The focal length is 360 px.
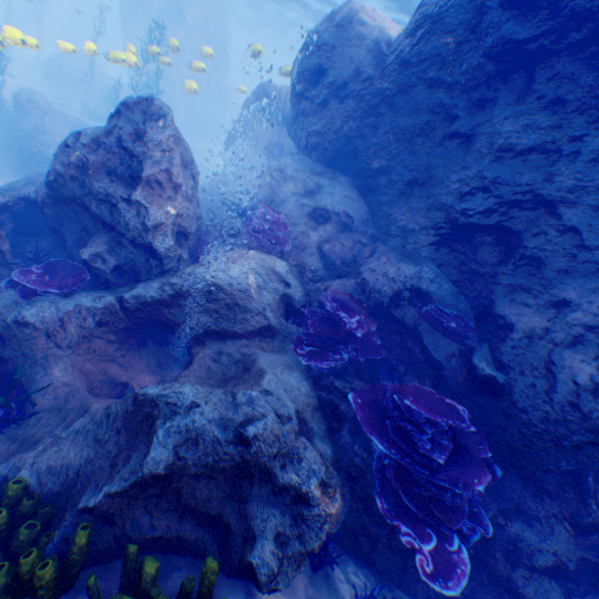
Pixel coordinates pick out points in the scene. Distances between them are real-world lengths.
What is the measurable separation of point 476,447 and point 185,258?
5727mm

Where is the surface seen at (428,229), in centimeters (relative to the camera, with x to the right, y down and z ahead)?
(234, -131, 666)

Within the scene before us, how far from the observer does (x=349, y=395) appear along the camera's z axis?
16.9 feet

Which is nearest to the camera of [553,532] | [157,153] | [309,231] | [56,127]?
[553,532]

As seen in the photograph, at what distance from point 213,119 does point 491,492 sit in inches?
1470

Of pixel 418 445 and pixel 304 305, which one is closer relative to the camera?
pixel 418 445

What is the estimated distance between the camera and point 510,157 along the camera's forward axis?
5720mm

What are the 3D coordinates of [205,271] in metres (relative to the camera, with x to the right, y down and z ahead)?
(-1.54, -0.46, 5.75)

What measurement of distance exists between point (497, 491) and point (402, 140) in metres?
6.29

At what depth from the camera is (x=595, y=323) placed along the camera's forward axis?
473cm

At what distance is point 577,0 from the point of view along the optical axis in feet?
15.8

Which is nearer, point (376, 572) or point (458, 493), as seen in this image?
point (458, 493)

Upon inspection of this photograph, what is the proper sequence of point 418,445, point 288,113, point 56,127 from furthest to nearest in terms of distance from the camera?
point 56,127 > point 288,113 > point 418,445

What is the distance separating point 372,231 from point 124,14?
40561 millimetres

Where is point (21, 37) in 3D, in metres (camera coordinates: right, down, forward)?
(-8.32, -7.85, 9.87)

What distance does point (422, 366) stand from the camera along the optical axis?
624cm

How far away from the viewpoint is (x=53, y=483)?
3.96 metres

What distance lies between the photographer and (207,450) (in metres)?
3.80

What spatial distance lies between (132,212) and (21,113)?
1992 centimetres

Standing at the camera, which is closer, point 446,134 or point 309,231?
point 446,134

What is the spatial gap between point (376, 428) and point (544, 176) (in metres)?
4.38

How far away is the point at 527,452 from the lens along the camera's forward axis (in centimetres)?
481

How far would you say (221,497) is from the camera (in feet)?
13.1
